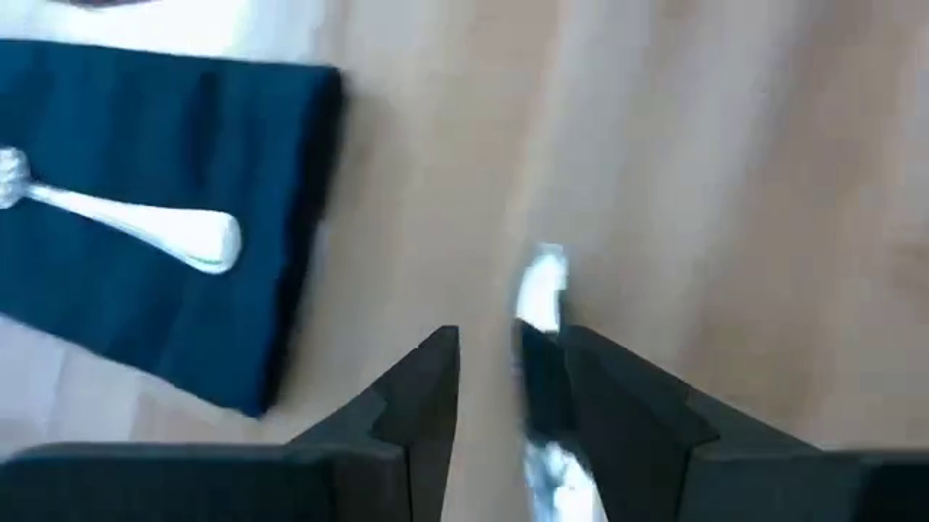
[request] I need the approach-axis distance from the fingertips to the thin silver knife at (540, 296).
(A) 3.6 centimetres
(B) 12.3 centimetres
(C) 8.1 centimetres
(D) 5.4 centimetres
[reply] A
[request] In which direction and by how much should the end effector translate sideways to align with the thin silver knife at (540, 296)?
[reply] 1.2 centimetres right
